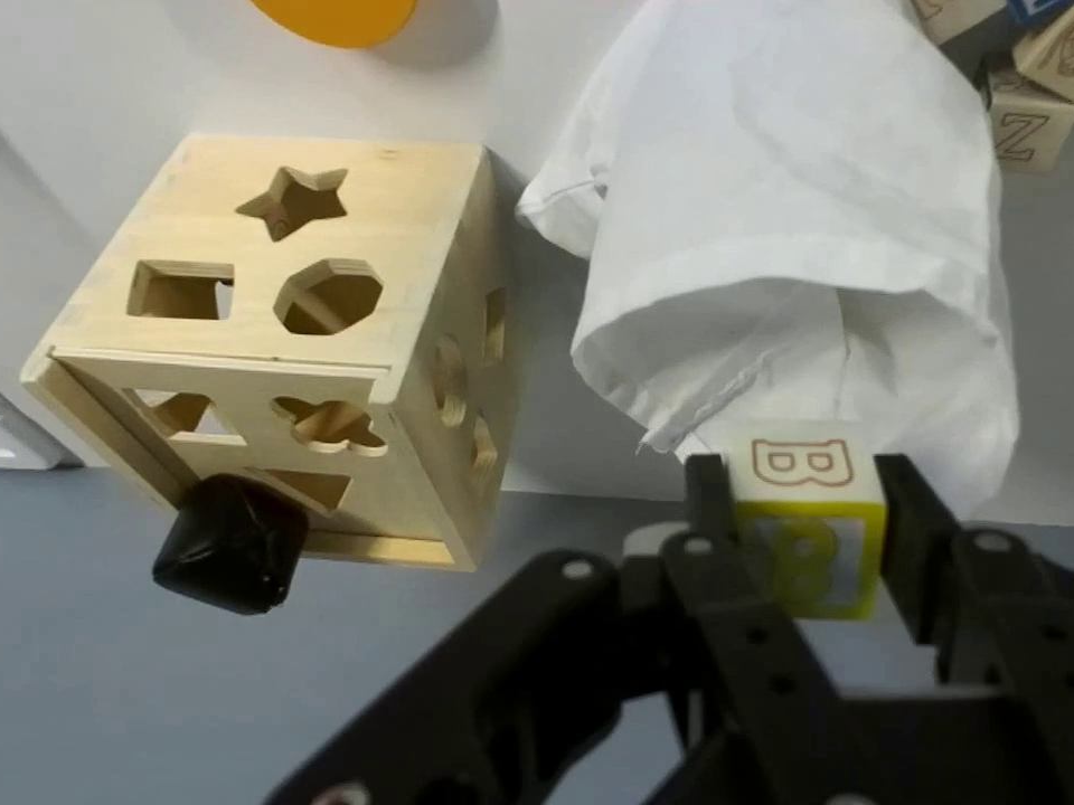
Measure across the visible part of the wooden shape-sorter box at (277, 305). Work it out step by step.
Actual size ≈ 15.1 cm
Edges: (261, 479), (294, 138)
Size in pixels = √((294 − 261)² + (479 − 138)²) = 343 px
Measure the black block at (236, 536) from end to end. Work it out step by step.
Actual size ≈ 5.6 cm
Edges: (211, 605), (258, 478)
Size in pixels = √((258 − 211)² + (605 − 478)²) = 135 px
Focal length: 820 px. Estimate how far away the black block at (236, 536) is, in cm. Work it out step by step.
Distance from the camera = focal length × actual size / size in pixels = 820 × 5.6 / 135 = 34.0 cm
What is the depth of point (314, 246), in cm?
32.5
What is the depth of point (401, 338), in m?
0.297
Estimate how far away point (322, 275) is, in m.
0.326
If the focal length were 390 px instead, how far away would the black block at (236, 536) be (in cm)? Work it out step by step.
Distance from the camera = focal length × actual size / size in pixels = 390 × 5.6 / 135 = 16.2 cm
